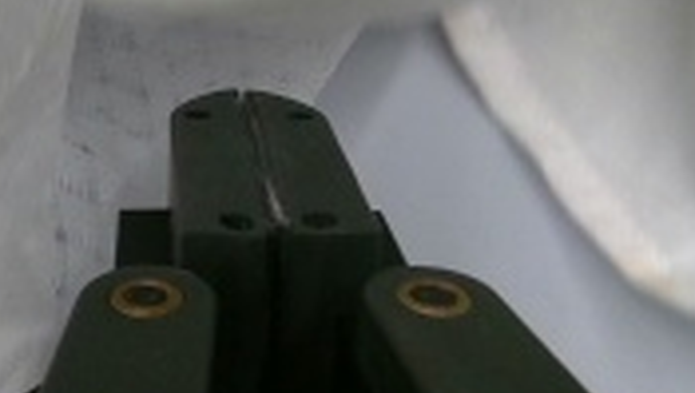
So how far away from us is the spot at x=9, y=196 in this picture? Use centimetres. 11.2
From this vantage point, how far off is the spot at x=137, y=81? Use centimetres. 12.8
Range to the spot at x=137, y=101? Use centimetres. 12.7
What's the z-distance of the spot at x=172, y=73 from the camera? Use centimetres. 13.0
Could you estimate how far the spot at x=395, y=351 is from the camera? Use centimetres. 6.9
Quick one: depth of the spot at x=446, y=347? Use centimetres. 7.0
